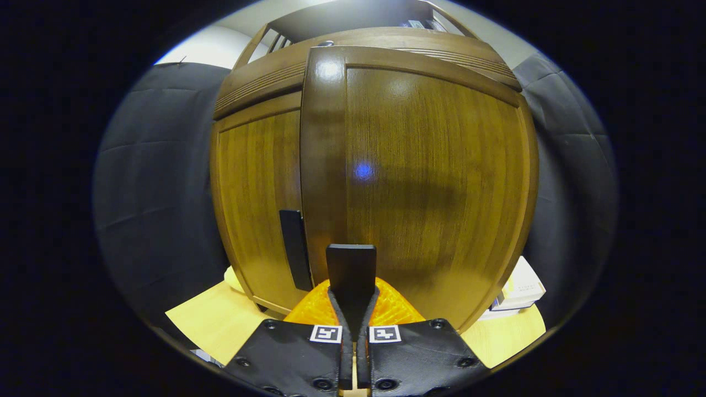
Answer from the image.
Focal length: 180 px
Q1. Depth-wise, which is further back, pixel (468,106) or pixel (267,245)?
A1. pixel (267,245)

Q2. Quick one: depth of pixel (259,275)? (in millimeters)
A2. 315

Q3. Guess how far pixel (426,255) is from the lens. (in millimeters)
A3. 205

Q4. Where along the depth axis is pixel (290,280), counting from the camera? (in millimeters)
A4. 288

Q5. Based on this photo, what's the distance between pixel (290,280) and pixel (426,255)? (in millimeters)
A5. 245

Q6. Can you tell if pixel (351,253) is closer to the camera than pixel (237,129)? Reply YES or NO.
A6. YES.

Q7. Estimate the true distance between pixel (267,245) and pixel (468,106). (in millimeters)
A7. 387

